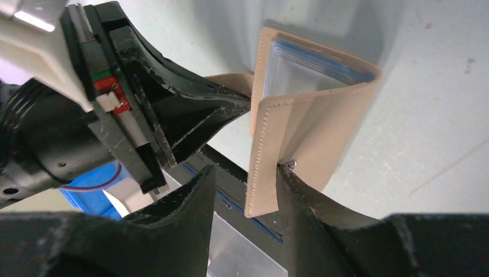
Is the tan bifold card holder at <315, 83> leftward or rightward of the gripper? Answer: Right, judging by the image.
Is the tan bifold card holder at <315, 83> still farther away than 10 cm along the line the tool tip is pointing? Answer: no
